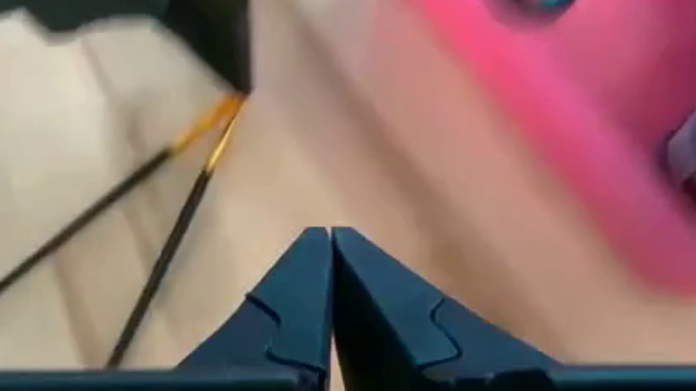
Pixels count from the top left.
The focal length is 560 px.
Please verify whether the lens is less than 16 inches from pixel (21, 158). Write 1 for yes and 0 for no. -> 1
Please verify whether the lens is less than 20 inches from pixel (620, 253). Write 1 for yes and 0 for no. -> 1
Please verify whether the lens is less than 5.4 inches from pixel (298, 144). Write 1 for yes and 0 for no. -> 0
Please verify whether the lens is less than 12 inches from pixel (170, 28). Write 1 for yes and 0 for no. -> 1
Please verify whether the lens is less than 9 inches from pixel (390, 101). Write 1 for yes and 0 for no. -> 0
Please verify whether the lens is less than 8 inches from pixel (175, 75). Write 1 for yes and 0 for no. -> 0
